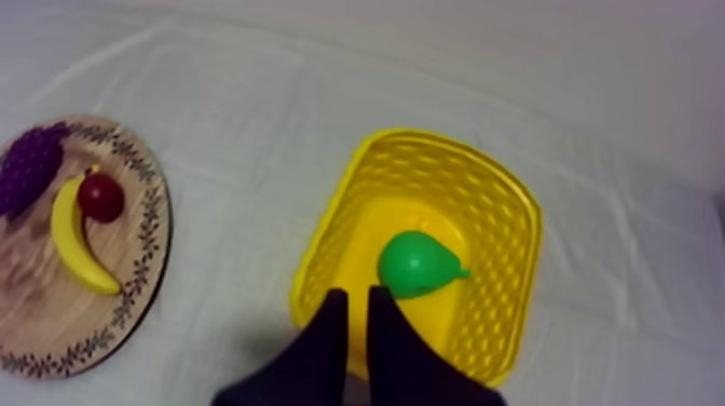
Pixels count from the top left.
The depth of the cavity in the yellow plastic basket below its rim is 10.8 centimeters.
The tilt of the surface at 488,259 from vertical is 18 degrees.
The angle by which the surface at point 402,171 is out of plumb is 7 degrees.
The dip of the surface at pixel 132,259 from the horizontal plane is 9 degrees.
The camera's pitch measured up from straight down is 27 degrees.
